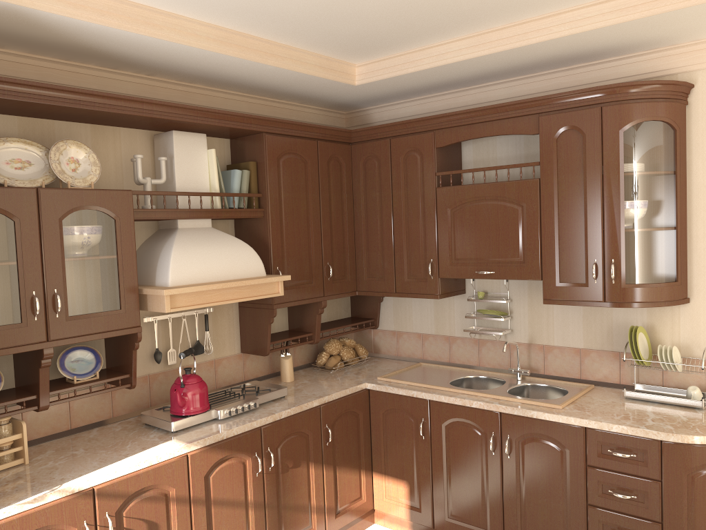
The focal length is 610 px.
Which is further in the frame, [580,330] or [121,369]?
[580,330]

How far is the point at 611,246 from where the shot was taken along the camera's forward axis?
2.84 m

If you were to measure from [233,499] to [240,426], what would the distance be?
1.06 feet

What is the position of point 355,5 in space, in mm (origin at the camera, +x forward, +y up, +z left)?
(2462, 1043, -10)

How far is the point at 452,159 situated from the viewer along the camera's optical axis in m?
3.57

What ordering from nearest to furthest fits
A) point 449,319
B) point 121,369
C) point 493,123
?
point 121,369 < point 493,123 < point 449,319

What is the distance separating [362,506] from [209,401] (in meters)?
1.10

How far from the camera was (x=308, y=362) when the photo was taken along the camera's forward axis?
3.94 meters

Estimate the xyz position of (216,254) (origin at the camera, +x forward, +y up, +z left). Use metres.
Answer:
(2.97, 0.05, 0.66)

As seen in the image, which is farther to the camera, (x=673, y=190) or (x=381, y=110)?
(x=381, y=110)

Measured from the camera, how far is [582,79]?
315 cm

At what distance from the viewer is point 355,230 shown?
12.5 feet

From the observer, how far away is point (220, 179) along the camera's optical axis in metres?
3.15

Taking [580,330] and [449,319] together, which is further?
[449,319]

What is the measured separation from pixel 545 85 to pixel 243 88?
1.64 m

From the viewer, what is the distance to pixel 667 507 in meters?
2.49

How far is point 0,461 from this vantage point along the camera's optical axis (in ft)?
7.77

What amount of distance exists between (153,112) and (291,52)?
740 millimetres

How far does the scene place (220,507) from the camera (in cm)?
268

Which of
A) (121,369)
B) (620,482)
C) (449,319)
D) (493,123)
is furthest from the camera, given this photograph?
(449,319)

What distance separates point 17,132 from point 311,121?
5.92 feet

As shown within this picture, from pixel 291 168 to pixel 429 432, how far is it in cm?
161

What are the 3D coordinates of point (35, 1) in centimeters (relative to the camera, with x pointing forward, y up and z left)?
(208, 90, 108)
